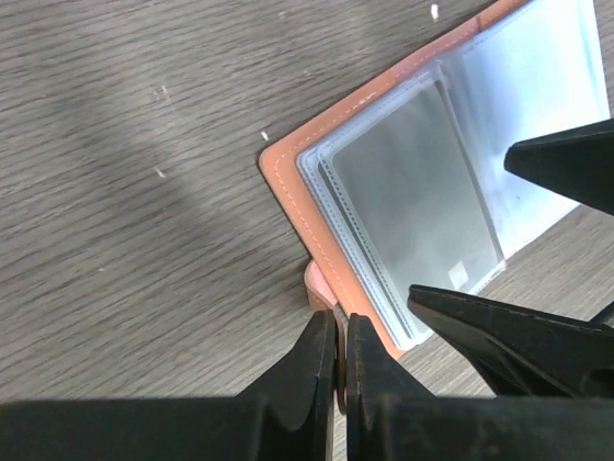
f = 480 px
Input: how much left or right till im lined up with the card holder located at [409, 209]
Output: Right: 28 mm.
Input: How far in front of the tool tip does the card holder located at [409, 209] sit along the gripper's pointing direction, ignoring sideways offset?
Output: Roughly 53 mm.
